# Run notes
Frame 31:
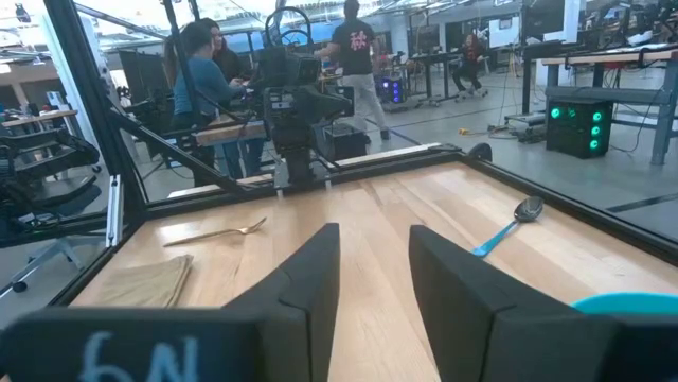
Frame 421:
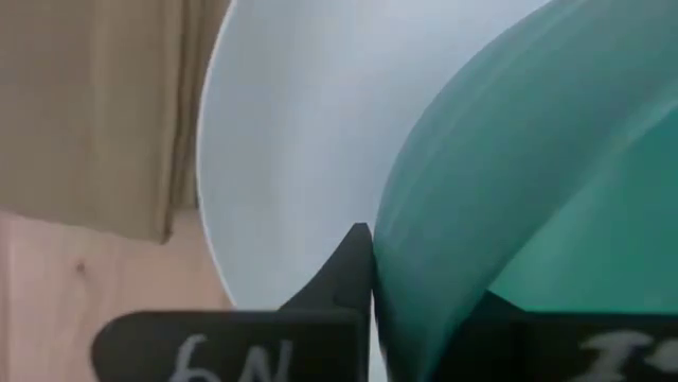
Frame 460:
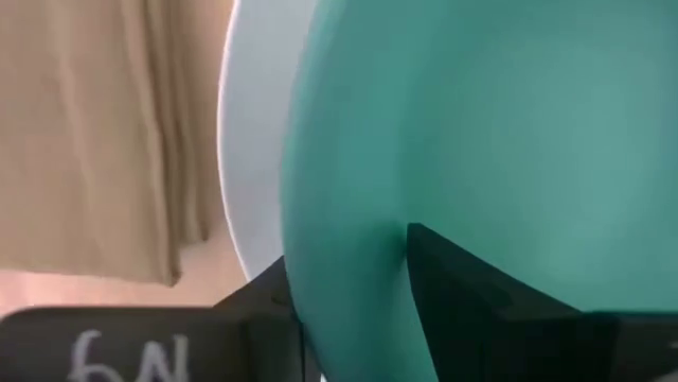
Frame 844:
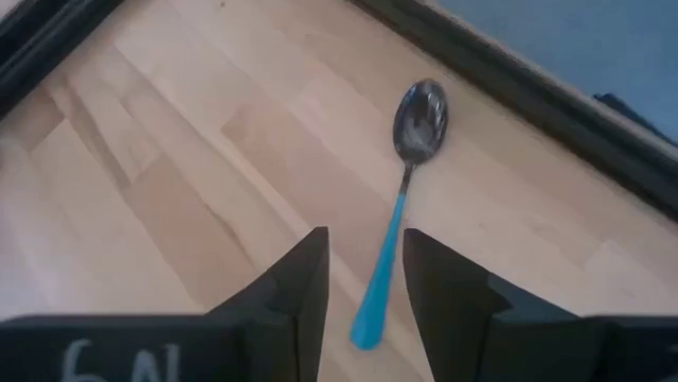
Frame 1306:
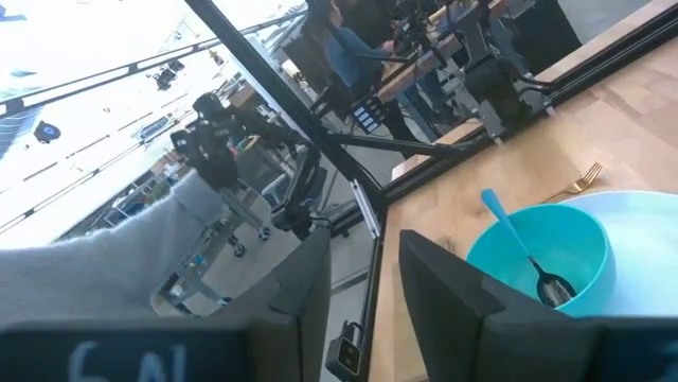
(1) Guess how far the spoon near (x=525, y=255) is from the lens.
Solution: 43cm
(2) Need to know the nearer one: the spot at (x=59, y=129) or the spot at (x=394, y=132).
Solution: The spot at (x=394, y=132)
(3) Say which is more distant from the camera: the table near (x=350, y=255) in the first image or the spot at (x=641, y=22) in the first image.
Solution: The spot at (x=641, y=22) in the first image
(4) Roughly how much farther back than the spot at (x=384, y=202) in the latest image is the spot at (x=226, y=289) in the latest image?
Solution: 278cm
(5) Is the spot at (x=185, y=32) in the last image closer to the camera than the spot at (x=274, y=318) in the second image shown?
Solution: No
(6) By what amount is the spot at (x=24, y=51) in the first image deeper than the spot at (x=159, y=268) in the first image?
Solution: 308cm
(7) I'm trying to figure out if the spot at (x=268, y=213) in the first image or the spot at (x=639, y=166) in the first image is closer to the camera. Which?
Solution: The spot at (x=268, y=213) in the first image
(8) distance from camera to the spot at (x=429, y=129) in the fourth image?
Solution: 22cm
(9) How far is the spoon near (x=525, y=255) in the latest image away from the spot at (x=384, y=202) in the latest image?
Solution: 46cm
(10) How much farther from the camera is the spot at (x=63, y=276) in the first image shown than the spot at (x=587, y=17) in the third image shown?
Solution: 45cm
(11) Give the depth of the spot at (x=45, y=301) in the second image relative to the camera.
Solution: 15cm
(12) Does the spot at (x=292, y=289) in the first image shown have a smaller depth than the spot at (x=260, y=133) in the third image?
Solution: Yes
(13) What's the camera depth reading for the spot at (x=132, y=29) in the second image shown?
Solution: 12cm
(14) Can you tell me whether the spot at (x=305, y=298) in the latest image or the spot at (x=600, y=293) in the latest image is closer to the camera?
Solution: The spot at (x=305, y=298) in the latest image
